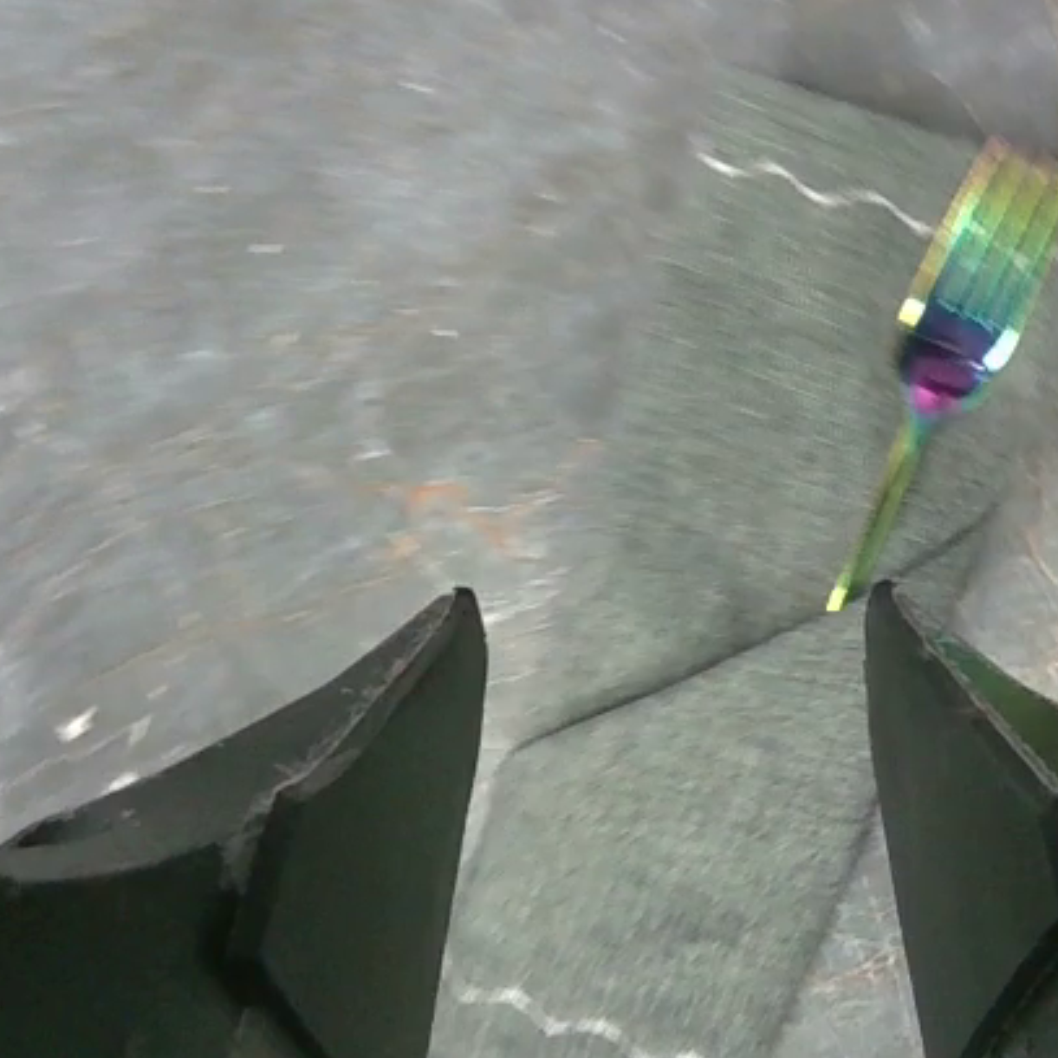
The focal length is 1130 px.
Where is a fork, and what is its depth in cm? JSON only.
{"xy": [994, 240], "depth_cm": 24.9}
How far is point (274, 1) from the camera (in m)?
0.33
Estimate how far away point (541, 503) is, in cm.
30.4
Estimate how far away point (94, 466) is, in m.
0.34
